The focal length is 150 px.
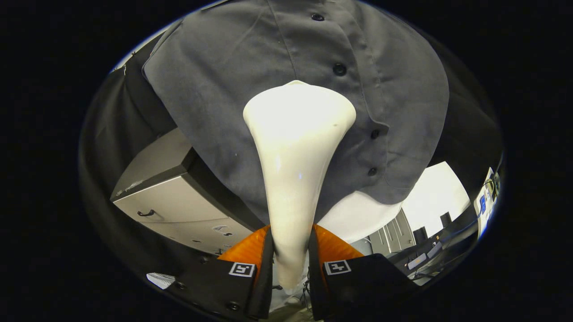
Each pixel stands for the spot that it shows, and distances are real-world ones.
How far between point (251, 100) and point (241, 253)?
15.4 centimetres

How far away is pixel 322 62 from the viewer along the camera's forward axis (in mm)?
112

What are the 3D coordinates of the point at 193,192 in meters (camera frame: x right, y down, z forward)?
(-0.155, 0.048, 0.197)

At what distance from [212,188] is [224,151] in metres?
0.103

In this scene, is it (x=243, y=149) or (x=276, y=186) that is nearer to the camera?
(x=276, y=186)

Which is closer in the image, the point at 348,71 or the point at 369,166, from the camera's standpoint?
the point at 348,71

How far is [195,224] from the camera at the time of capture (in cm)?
30.5

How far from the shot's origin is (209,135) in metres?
0.140

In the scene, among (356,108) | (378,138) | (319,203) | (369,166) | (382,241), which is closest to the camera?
(356,108)

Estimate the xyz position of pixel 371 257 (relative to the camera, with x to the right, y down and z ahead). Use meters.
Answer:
(0.050, 0.064, 0.062)

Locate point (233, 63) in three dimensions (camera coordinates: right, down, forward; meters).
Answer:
(-0.057, -0.119, 0.102)

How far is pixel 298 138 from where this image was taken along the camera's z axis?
11.6 cm

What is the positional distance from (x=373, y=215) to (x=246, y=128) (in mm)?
329

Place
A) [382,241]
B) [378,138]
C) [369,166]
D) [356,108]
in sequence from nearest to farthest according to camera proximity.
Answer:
[356,108] < [378,138] < [369,166] < [382,241]

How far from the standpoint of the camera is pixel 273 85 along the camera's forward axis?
0.126 metres

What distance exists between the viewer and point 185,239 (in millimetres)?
442

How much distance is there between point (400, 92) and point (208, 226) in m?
0.511

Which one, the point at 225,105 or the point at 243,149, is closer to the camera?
the point at 225,105

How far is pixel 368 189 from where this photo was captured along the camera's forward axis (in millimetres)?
246

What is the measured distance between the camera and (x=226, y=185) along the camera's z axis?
6.88 inches

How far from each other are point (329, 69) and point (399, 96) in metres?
0.109

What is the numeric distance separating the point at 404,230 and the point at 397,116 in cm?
61.0

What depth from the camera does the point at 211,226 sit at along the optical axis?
0.315 meters
